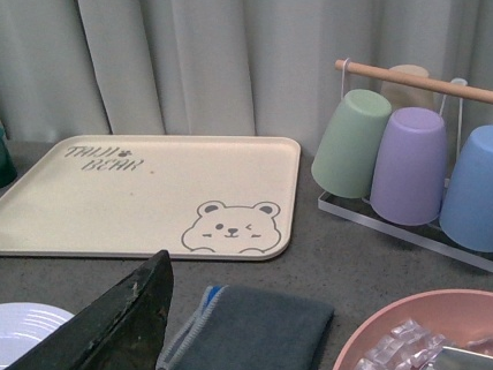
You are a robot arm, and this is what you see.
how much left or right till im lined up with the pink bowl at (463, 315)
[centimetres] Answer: right: 10.2cm
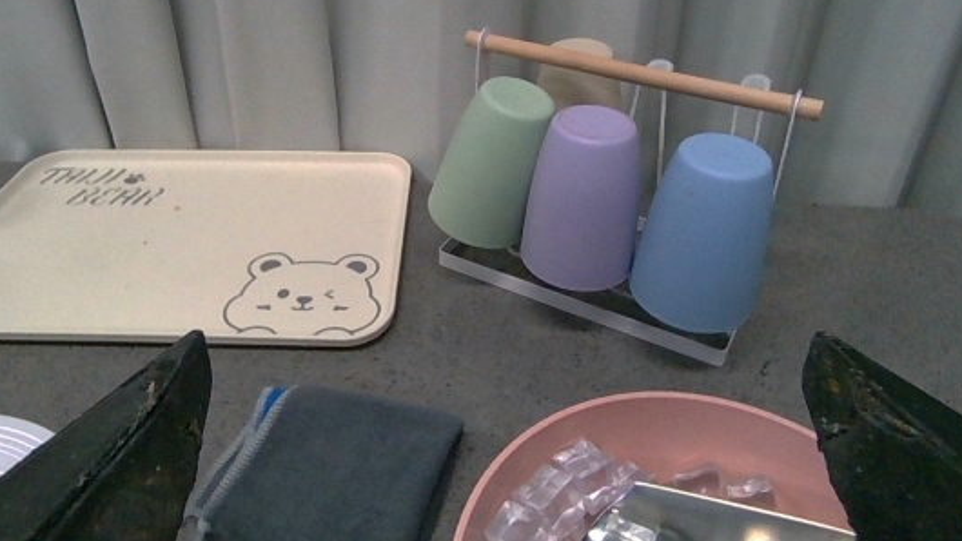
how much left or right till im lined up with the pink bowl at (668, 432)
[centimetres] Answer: right: 10.2cm
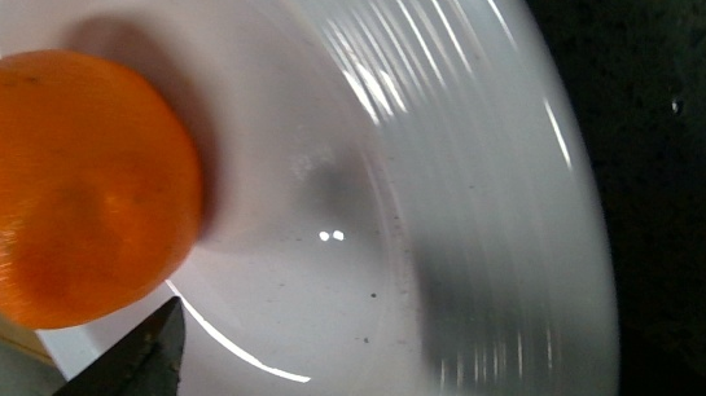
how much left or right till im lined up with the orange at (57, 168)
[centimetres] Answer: left: 6.4cm
